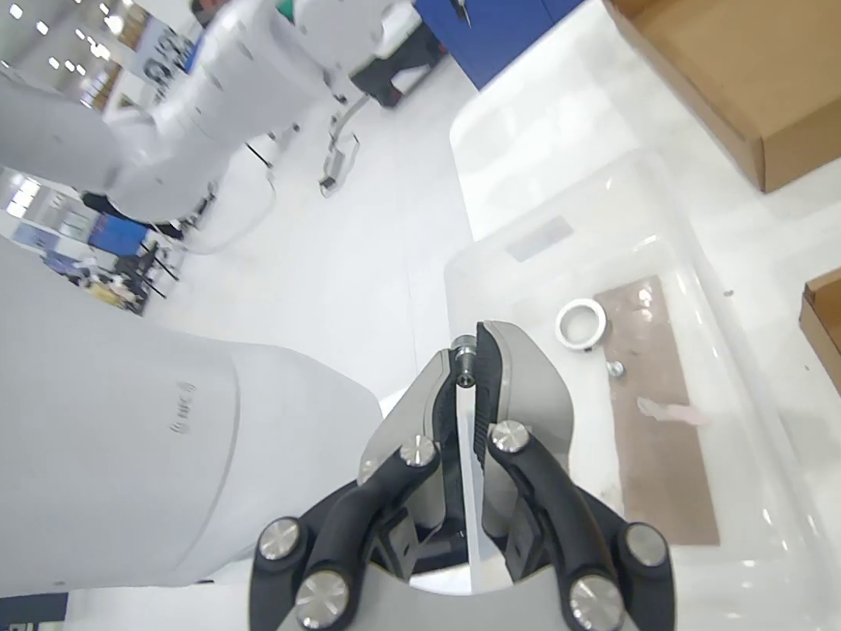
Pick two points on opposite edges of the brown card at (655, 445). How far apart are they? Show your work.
Actual size ≈ 21.5 cm
Edges: (622, 287), (676, 544)
Size in the image = √((676 − 622)² + (544 − 287)²) = 263 px
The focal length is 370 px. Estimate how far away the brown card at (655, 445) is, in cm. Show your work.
Distance = focal length × actual size ÷ size in the image = 370 × 21.5 ÷ 263 = 30.2 cm
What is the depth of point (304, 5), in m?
0.300
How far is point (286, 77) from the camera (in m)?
0.351
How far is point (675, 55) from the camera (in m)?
0.379
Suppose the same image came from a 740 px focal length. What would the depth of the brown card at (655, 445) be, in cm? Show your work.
Distance = focal length × actual size ÷ size in the image = 740 × 21.5 ÷ 263 = 60.5 cm
